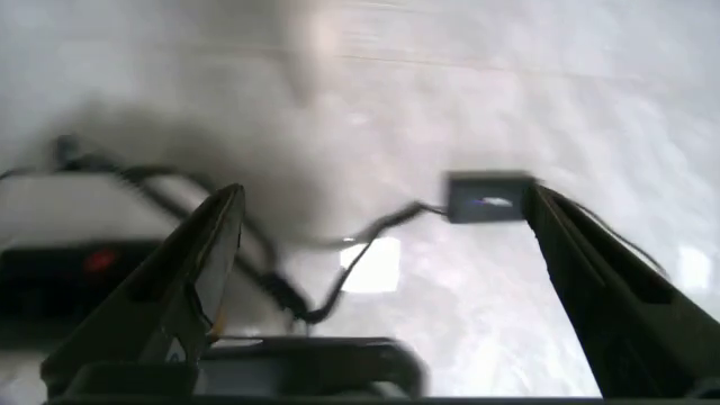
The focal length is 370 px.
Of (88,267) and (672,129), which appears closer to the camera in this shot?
(88,267)

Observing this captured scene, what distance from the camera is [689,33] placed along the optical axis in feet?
2.799

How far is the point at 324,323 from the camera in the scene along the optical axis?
0.821 metres

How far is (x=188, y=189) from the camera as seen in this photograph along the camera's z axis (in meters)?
0.534

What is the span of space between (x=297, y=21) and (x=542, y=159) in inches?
24.18

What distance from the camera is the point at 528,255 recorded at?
862 millimetres

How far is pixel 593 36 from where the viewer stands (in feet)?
2.707

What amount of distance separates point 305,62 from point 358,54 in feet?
0.364

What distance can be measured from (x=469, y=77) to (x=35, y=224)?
2.627 ft

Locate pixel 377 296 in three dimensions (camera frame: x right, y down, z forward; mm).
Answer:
(43, 216, 829)

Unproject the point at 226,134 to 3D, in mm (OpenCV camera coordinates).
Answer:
(-271, -136, 759)

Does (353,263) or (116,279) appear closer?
(116,279)

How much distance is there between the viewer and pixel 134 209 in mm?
509

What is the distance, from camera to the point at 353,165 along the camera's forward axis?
79.1 cm

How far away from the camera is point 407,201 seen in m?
0.811

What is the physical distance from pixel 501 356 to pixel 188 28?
1007 millimetres

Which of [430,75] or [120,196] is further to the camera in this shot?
[430,75]

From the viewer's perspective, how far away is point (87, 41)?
71.5 cm

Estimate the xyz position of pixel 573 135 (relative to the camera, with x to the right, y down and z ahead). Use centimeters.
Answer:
(49.3, -14.9, 84.2)

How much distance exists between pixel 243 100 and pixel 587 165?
0.788 m

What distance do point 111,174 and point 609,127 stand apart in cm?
99.3
